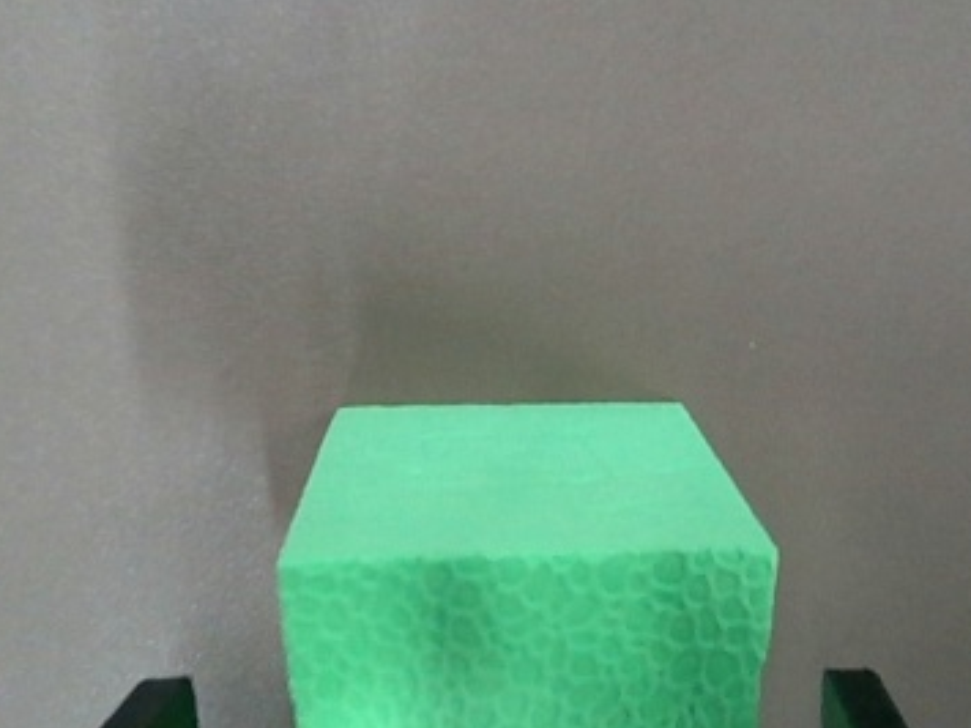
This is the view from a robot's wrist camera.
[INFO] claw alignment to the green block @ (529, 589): 4 millimetres right; 31 millimetres up
